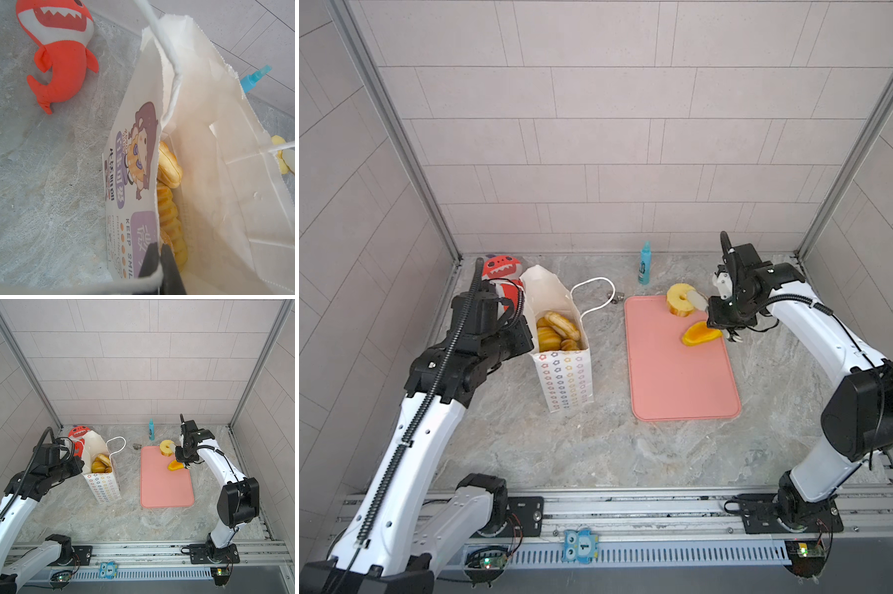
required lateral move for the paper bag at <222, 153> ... right
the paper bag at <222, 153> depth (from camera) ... 22 centimeters
